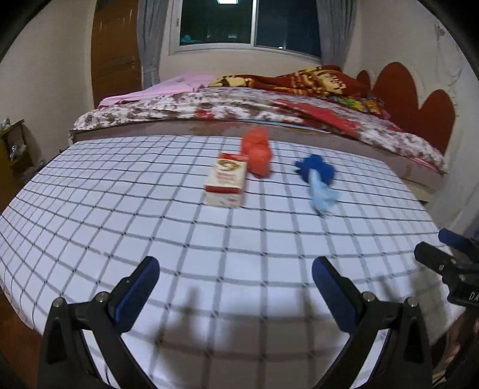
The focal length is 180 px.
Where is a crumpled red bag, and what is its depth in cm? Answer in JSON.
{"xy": [257, 151], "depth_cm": 30.6}
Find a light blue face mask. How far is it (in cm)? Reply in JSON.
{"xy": [323, 194], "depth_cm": 24.9}
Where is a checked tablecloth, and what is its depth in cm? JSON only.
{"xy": [149, 215], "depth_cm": 23.9}
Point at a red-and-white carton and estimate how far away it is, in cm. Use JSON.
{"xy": [226, 182], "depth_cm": 24.8}
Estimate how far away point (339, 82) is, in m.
0.988
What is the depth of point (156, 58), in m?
1.354
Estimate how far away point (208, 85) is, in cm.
106.2
